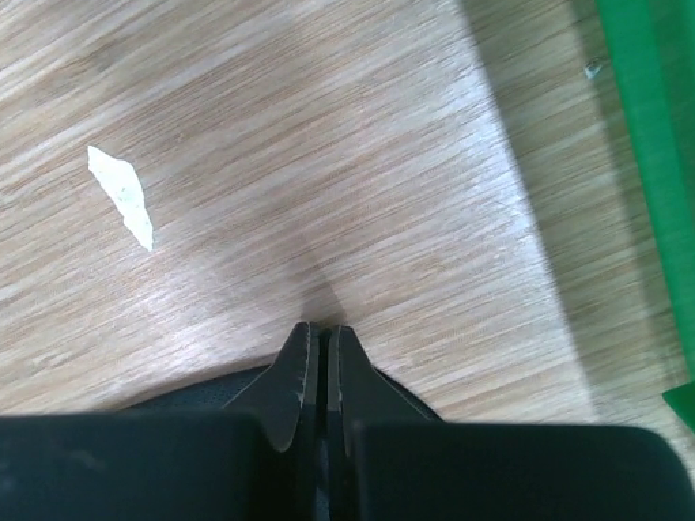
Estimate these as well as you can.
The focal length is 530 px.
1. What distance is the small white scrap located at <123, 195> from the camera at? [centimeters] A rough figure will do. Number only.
14
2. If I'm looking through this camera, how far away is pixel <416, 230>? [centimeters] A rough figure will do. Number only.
14
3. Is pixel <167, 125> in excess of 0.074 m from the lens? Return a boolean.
true
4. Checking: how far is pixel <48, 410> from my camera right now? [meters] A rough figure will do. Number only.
0.16
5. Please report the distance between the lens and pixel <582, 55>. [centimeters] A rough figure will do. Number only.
12
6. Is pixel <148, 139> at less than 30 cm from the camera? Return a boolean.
true
